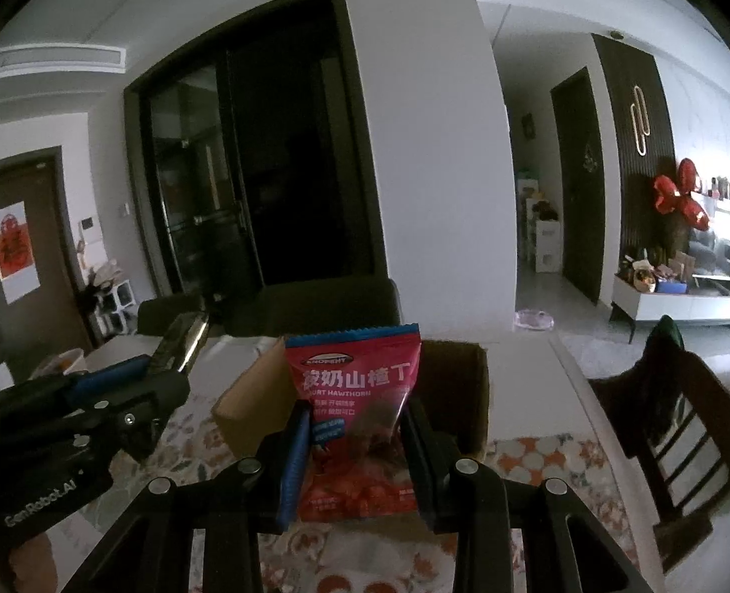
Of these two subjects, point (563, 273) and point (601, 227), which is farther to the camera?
point (563, 273)

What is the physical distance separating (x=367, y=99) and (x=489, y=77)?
54.0 centimetres

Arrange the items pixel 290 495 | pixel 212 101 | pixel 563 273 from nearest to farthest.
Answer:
pixel 290 495
pixel 212 101
pixel 563 273

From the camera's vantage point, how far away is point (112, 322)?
1711 mm

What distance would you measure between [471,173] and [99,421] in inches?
53.30

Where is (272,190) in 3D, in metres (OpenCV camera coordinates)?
(-0.483, -0.572, 1.527)

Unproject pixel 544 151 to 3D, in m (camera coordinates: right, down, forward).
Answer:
(2.122, -1.772, 2.942)

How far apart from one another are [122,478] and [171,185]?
1826mm

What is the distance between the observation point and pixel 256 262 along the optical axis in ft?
5.42

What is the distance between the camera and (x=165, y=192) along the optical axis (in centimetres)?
160.2

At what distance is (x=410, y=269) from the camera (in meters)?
1.38

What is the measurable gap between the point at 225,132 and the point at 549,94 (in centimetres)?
320.9

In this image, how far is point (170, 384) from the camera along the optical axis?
4.50 inches

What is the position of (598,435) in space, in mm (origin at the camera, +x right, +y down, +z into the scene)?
(315, 176, 293)

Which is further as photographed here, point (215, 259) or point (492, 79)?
point (215, 259)

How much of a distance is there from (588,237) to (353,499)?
305.8cm

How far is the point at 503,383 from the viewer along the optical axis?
446mm

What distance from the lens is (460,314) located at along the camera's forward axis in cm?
140.8

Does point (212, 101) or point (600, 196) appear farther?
point (600, 196)

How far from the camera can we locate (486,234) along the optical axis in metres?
1.26

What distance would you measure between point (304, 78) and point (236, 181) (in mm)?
672

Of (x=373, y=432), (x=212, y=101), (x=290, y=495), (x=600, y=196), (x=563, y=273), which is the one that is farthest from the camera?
(x=563, y=273)

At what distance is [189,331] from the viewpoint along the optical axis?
15.4 cm
